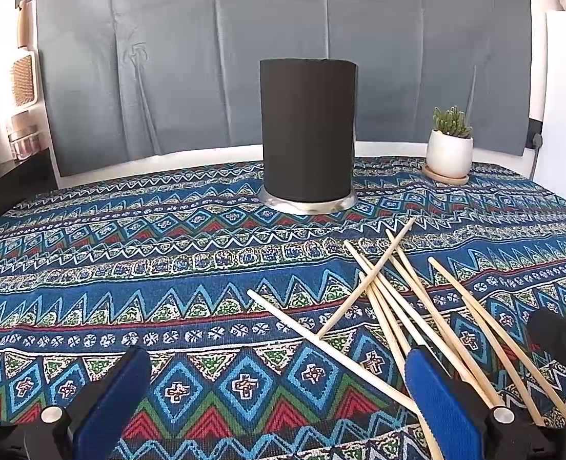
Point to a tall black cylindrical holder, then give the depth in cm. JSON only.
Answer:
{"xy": [307, 133], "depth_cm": 30.7}

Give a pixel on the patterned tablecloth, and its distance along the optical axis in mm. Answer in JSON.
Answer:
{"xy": [134, 295], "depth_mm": 220}

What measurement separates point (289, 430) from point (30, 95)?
0.73 metres

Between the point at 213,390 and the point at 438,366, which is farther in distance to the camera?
the point at 213,390

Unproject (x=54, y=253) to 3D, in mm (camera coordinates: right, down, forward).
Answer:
(-246, 19, 274)

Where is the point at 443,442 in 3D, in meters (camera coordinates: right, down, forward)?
(0.047, 0.060, 0.067)

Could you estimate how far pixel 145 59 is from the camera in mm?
497

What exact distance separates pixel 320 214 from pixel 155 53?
0.45 m

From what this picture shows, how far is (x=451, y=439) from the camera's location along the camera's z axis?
64 mm

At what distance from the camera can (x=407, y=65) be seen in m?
0.57

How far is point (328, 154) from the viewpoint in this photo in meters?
0.32

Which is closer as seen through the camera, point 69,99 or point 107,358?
point 107,358

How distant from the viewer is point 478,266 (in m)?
0.25

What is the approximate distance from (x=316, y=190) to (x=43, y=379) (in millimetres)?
301

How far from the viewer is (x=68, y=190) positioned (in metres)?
0.46

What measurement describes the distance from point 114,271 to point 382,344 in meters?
0.22

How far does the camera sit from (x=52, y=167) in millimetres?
549

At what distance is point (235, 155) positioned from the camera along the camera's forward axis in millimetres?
617

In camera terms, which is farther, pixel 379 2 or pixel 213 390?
pixel 379 2
